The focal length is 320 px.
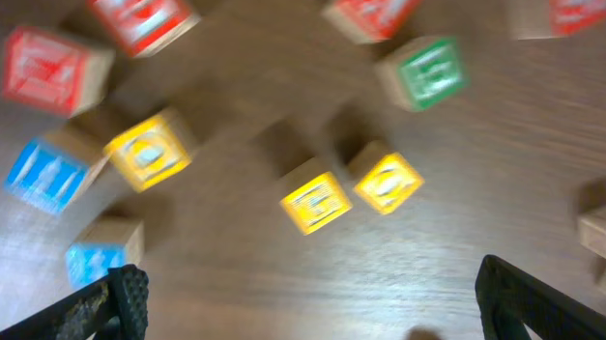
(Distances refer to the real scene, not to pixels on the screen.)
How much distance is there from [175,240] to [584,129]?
0.313 m

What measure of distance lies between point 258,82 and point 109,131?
0.308ft

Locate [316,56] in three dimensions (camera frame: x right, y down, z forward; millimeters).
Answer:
(8, -67, 186)

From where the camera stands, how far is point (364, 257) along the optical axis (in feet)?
0.811

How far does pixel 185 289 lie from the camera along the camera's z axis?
0.773ft

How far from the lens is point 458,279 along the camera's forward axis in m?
0.271

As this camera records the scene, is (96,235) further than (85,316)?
Yes

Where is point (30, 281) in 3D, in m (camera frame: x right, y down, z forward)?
(-0.190, 0.078, 0.216)

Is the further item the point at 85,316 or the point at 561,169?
the point at 561,169

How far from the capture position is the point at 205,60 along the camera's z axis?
179 mm

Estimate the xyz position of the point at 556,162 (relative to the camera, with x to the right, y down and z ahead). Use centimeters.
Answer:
(19.7, -0.6, 24.1)

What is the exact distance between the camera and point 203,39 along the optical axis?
0.573 feet

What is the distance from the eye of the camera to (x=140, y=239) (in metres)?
0.213

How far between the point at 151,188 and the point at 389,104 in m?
0.164

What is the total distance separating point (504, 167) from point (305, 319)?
199mm

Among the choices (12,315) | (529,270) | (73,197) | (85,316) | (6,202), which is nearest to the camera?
(85,316)

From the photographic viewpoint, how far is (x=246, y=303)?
0.249m

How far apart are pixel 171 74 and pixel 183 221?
0.319ft

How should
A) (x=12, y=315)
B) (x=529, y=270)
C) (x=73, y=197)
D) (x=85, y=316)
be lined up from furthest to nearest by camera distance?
1. (x=529, y=270)
2. (x=12, y=315)
3. (x=73, y=197)
4. (x=85, y=316)

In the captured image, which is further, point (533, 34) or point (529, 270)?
point (529, 270)

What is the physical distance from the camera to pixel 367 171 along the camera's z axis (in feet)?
0.621

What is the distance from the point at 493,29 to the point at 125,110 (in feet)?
0.762

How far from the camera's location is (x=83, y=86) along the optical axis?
0.151m
